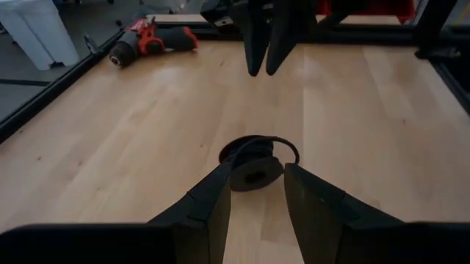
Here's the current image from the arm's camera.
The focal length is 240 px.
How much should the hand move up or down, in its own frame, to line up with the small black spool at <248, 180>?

Down by 88mm.

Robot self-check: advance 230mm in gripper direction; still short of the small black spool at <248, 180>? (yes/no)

No.

